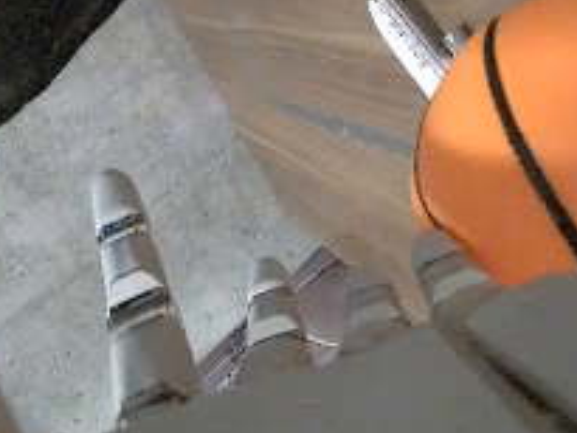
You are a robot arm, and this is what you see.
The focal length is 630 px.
- Tell me if the spot at (x=271, y=147) is nearer to the camera than 1000 mm.
= Yes
- The spot at (x=21, y=409) is how far from the camera? Use mm. Just the number.
= 902
- What's the as-the-crow-flies distance from the spot at (x=189, y=201) to the spot at (x=223, y=260)? Use mm. Just the number.
= 108
- How far into the scene is the spot at (x=204, y=279), counting from the camera? Use mm. Just the number.
= 975
- Along the viewing direction, how far away is the spot at (x=223, y=260)? Use mm. Just the number.
= 981
